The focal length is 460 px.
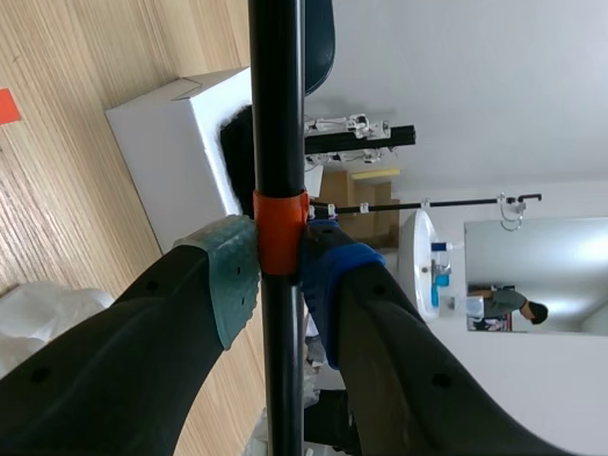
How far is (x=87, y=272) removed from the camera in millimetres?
329

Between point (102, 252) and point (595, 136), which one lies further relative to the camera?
point (595, 136)

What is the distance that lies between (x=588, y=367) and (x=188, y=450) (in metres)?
2.29

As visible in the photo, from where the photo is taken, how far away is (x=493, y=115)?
6.202ft

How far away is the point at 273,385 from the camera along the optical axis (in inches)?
5.50

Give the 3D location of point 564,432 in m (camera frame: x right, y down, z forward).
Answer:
(1.230, 0.966, 2.082)

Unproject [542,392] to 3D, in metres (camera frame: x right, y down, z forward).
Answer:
(1.158, 0.802, 2.150)

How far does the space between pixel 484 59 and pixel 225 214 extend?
1.55 metres

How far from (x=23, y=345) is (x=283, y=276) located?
186mm

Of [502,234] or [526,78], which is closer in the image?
[526,78]

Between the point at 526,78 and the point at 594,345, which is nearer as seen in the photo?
the point at 526,78

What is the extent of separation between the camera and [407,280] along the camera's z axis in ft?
7.20

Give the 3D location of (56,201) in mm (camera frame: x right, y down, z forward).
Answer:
(-165, -18, 306)

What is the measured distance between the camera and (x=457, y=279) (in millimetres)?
2414

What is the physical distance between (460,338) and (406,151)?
1004 mm

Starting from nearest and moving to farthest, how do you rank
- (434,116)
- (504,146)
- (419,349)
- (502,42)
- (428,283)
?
(419,349), (502,42), (434,116), (504,146), (428,283)

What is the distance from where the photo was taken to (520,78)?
5.441ft

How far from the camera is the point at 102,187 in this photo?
344 mm

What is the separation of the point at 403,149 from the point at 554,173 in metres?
0.80

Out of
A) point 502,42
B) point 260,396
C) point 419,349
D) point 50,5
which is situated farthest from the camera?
point 502,42

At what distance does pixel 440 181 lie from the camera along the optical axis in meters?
2.50

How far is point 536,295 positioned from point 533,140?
832mm

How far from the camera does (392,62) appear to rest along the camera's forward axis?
1.66 meters
